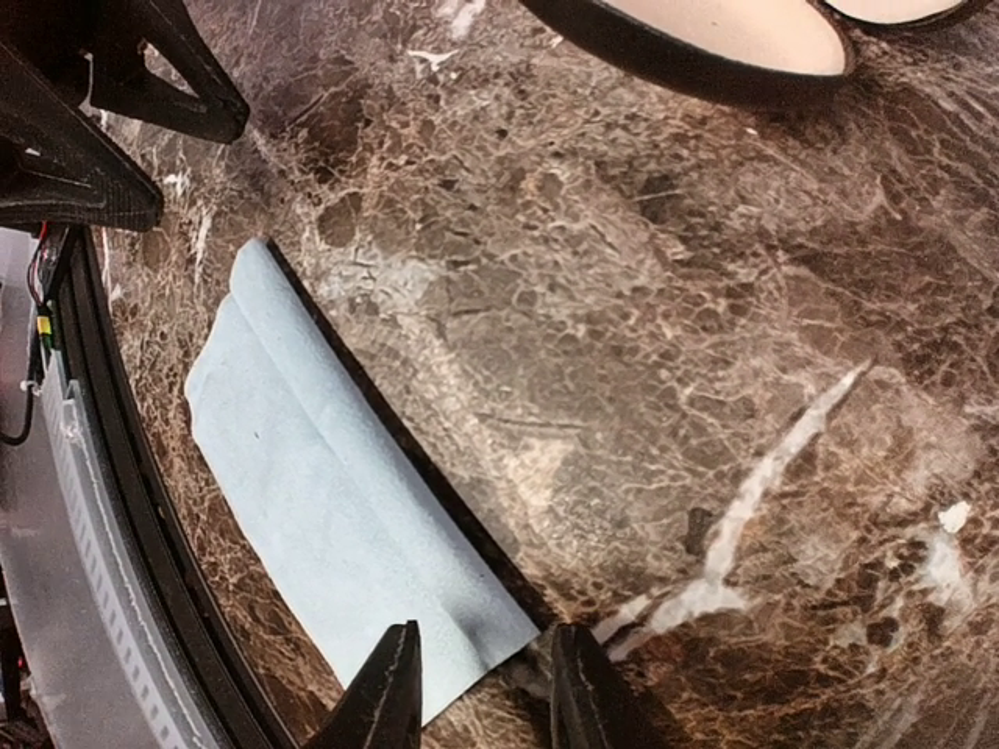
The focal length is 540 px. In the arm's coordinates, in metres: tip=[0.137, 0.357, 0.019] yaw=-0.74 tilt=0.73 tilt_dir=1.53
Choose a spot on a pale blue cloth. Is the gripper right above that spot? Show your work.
Pale blue cloth: pixel (336, 500)
Spot straight below the gripper: (503, 636)
Error right in the image ≈ -0.049 m
Error up in the image ≈ 0.024 m
Image right, in the arm's axes = (cos(yaw), sin(yaw)) = (cos(-0.74), sin(-0.74)) = (0.738, -0.674)
Image up, in the arm's axes = (-sin(yaw), cos(yaw)) = (0.674, 0.738)
Move = error right × image right + error up × image up = -0.049 × (0.738, -0.674) + 0.024 × (0.674, 0.738) = (-0.020, 0.051) m
Goal = tip + move = (0.137, 0.357) + (-0.020, 0.051) = (0.117, 0.408) m
Distance to move = √((-0.020)² + 0.051²) = 0.055 m
Lined up (within 0.02 m)? 0.055 ≥ 0.02, so no
